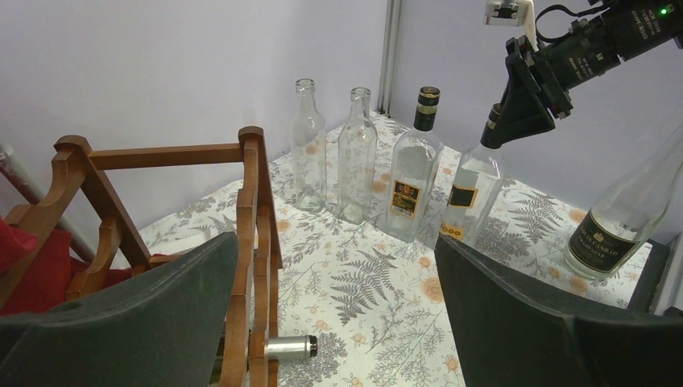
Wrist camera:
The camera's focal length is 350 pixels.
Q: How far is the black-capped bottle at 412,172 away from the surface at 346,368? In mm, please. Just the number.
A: 298
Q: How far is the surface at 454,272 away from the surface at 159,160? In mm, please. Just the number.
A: 402
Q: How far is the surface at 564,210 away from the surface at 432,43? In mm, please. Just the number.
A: 483
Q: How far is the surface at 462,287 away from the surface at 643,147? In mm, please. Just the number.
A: 753
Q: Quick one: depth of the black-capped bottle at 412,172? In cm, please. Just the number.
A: 53.8
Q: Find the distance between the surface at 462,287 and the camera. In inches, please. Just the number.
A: 4.6
